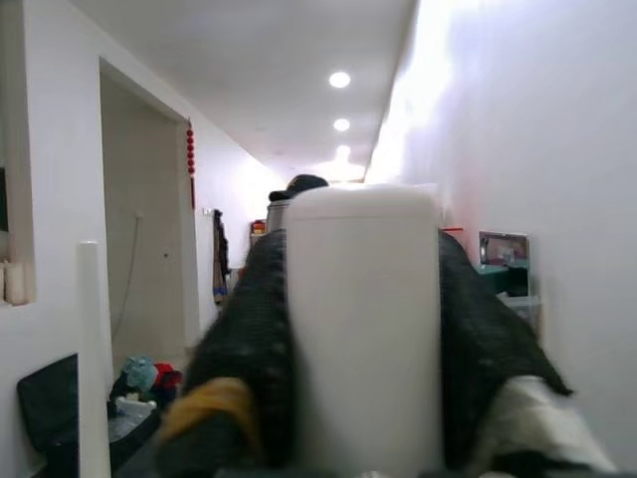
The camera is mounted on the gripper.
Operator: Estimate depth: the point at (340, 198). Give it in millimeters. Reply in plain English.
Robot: From the lens, the point at (340, 198) is about 62 millimeters away.
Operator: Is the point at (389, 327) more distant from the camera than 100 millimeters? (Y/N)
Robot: N
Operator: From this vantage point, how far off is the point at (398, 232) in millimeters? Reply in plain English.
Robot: Measured from the camera, the point at (398, 232) is 61 millimeters away.
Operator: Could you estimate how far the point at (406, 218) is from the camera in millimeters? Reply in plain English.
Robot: The estimated depth of the point at (406, 218) from the camera is 61 millimeters.
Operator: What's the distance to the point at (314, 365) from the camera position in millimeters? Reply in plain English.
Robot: The distance between the lens and the point at (314, 365) is 64 millimeters.
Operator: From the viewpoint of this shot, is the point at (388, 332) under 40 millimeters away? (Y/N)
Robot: N
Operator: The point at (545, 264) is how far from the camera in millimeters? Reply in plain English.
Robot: The scene depth at the point at (545, 264) is 845 millimeters.
